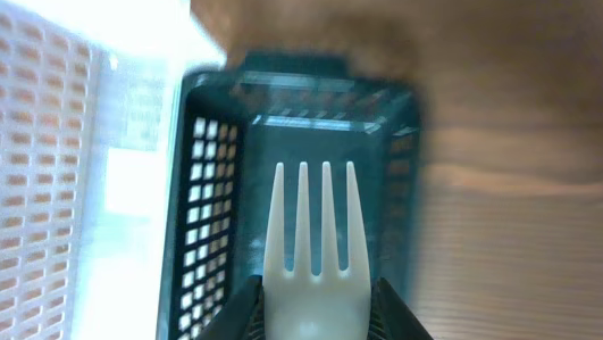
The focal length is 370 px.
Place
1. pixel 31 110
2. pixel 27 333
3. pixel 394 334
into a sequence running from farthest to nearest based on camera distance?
pixel 27 333 > pixel 31 110 > pixel 394 334

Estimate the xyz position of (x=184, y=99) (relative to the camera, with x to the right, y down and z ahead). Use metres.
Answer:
(-0.059, -0.036, 0.189)

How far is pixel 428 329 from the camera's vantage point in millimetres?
258

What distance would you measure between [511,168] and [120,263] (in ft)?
0.97

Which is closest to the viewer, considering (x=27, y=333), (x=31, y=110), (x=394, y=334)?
(x=394, y=334)

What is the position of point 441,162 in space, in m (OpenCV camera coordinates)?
(0.098, -0.006, 0.254)

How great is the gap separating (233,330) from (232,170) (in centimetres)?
19.5

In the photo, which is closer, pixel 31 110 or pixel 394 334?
pixel 394 334

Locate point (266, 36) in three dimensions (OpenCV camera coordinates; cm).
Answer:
(-2.5, -9.7, 27.1)

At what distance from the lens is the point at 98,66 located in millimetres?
287

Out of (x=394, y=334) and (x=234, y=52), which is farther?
(x=234, y=52)

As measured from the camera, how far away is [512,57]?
0.25 m

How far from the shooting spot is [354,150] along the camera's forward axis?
25.9 centimetres

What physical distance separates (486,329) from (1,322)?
12.65 inches

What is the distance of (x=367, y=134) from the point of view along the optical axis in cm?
25.8

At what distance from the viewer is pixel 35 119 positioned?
240mm

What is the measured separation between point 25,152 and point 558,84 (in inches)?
13.82

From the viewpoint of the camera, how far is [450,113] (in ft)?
0.83

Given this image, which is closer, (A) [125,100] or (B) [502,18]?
(B) [502,18]

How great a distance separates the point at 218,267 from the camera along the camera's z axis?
9.91 inches

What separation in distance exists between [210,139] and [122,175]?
11.1cm

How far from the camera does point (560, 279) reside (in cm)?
24.4

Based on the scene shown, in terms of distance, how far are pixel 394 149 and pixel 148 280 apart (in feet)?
0.69
